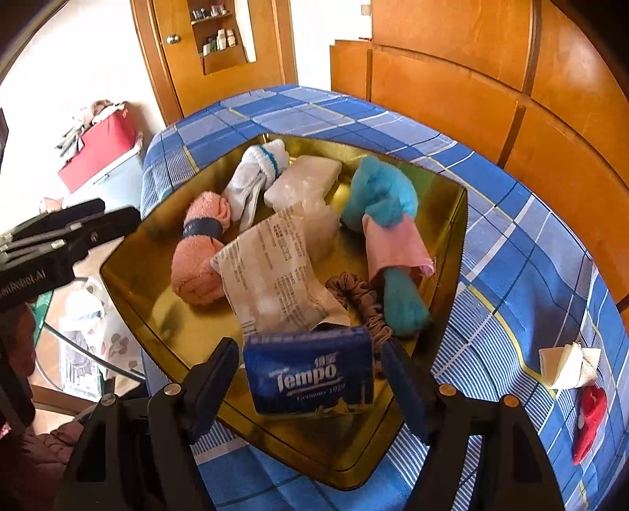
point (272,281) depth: 0.159 meters
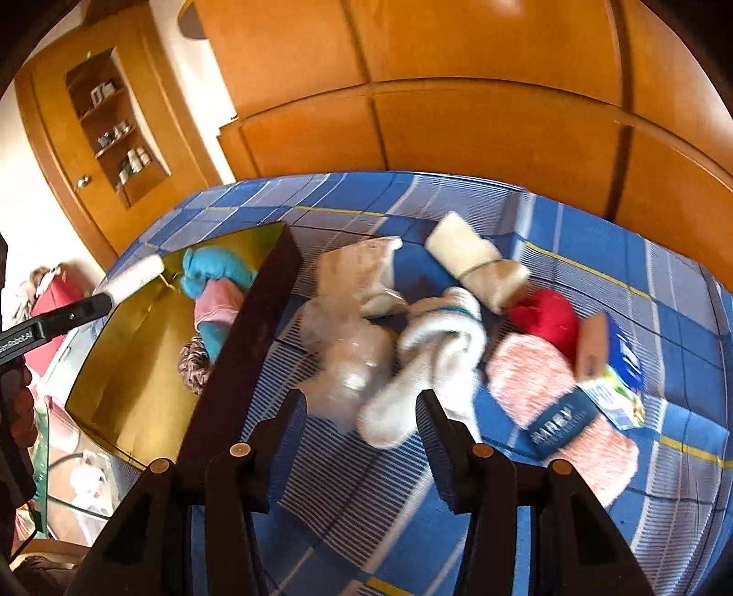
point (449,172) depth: 0.379 meters
